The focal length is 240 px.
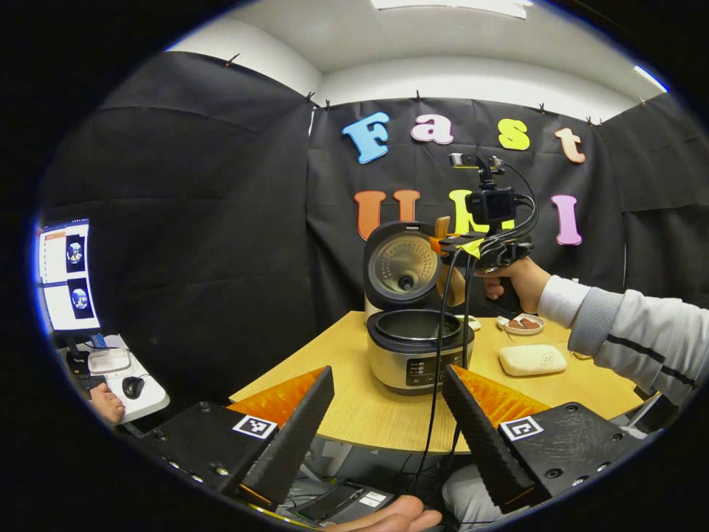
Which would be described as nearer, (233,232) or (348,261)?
(233,232)

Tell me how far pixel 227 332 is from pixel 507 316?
3.165 feet

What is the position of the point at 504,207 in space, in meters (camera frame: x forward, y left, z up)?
(0.282, -0.215, 0.100)

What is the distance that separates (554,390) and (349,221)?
1118 millimetres

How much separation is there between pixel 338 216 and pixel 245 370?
0.946 m

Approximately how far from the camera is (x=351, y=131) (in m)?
1.131

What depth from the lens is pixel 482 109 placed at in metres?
0.899

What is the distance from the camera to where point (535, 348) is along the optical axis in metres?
0.475

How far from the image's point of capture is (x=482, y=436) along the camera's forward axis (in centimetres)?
6.3

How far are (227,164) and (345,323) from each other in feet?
2.975

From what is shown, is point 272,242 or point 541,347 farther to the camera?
point 272,242

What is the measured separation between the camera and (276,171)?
101.4cm

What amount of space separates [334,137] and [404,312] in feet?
3.808

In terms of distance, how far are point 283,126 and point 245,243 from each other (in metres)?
0.714

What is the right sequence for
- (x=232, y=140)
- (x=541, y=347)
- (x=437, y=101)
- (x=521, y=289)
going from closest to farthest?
1. (x=521, y=289)
2. (x=541, y=347)
3. (x=232, y=140)
4. (x=437, y=101)

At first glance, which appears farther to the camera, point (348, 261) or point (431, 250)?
point (348, 261)

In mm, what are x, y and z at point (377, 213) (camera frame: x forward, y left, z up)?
(1124, -105, 294)

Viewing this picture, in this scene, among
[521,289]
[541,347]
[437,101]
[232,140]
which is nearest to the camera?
[521,289]

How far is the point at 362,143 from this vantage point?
1123mm

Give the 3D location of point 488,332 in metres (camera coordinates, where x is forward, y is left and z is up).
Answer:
(0.714, -0.472, -0.278)

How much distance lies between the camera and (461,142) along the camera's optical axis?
976 mm

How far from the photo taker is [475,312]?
0.987m

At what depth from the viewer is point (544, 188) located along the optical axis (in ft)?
2.757
